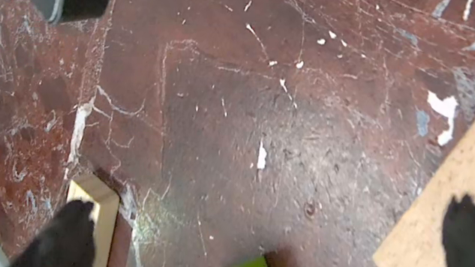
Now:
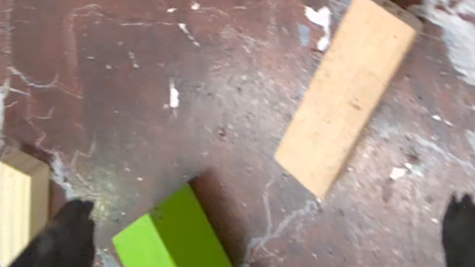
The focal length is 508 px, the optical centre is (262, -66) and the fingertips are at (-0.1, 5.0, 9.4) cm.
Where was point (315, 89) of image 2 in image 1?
[432, 191]
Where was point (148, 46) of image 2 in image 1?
[242, 96]
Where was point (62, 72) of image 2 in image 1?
[149, 103]
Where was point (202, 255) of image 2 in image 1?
out of view
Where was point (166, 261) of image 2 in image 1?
out of view
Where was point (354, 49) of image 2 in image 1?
out of view
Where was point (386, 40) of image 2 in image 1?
out of view
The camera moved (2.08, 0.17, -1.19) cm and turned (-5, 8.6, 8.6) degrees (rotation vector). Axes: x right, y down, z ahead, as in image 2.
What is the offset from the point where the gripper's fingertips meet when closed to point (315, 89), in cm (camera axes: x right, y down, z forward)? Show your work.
In image 1: (432, 191)
Lens distortion: small
With the camera's turn undone = (432, 191) rotated by (5, -8.6, -8.6) degrees = (376, 108)
Parallax in x = 376 - 315 = 61 px
Pixels from centre = 376 - 262 = 114 px
Depth = (focal length * move right - pixels from centre * move ahead) / parallax = (508 * 2.08 - 114 * (-1.19)) / 61 = (1056.64 - (-135.66)) / 61 = 1192.3 / 61 = 19.5 cm
Right of the camera ~ 2.1 cm
Down from the camera ~ 5.6 cm
From the fingertips = (right, down, depth) - fingertips = (2.1, 5.6, 19.5) - (-0.1, 5.0, 9.4) = (2.2, 0.6, 10.1) cm
If I closed now, would that point be between the fingertips? no
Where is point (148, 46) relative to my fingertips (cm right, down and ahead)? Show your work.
In image 1: (242, 96)
Lens distortion: small
With the camera's turn undone = (242, 96) rotated by (5, -8.6, -8.6) degrees = (187, 57)
Parallax in x = 187 - 148 = 39 px
Pixels from centre = 187 - 262 = -75 px
Depth = (focal length * move right - pixels from centre * move ahead) / parallax = (508 * 2.08 - (-75) * (-1.19)) / 39 = (1056.64 - 89.25) / 39 = 967.39 / 39 = 24.8 cm
Right of the camera ~ -5.6 cm
Down from the camera ~ 5.1 cm
From the fingertips = (right, down, depth) - fingertips = (-5.6, 5.1, 24.8) - (-0.1, 5.0, 9.4) = (-5.5, 0.1, 15.4) cm
If I closed now, would that point be between the fingertips? no
